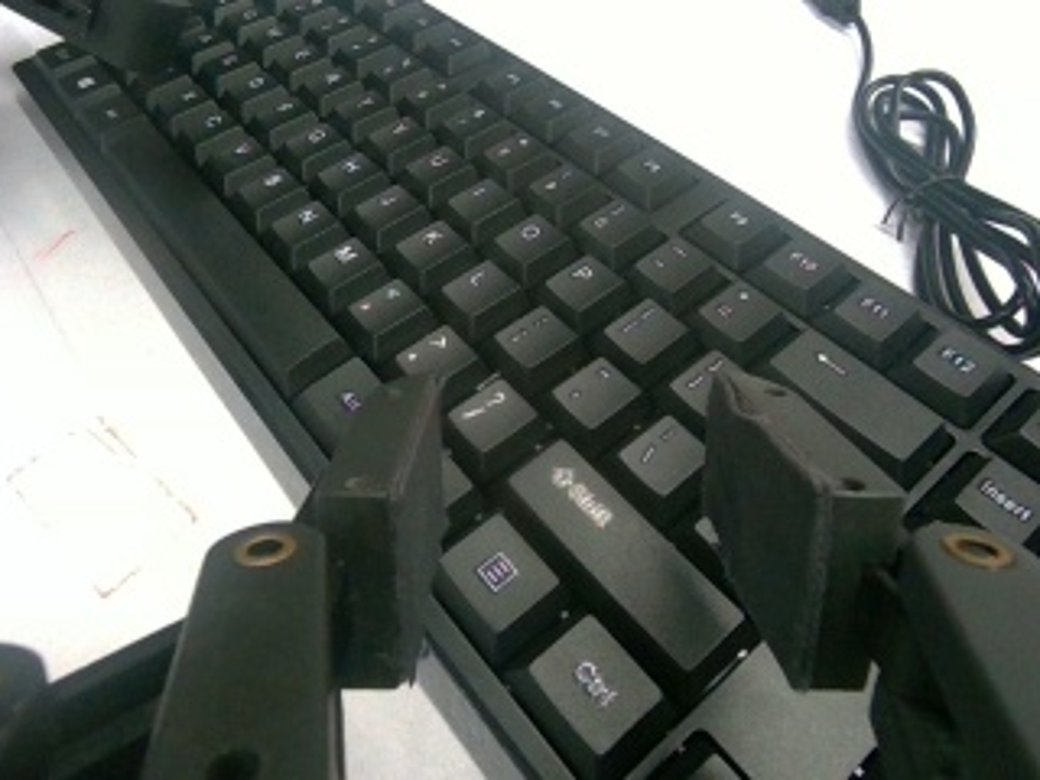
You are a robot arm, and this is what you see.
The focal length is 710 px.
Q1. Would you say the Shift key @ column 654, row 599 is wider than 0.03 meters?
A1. No.

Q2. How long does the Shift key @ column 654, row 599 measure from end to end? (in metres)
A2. 0.047

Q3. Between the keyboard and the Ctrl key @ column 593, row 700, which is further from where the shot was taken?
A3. keyboard

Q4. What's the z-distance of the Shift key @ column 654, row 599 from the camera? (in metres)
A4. 0.117

